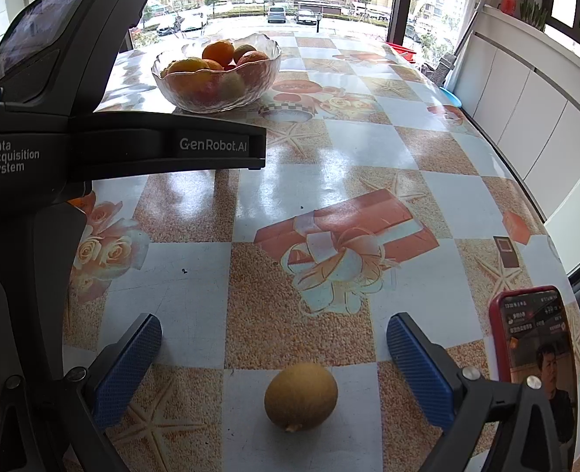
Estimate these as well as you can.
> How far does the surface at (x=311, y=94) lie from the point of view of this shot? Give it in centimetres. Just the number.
25
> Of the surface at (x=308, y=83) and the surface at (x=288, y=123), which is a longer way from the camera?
surface at (x=308, y=83)
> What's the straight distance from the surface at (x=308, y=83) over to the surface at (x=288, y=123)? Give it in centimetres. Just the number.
10
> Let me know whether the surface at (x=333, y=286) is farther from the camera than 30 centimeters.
nope
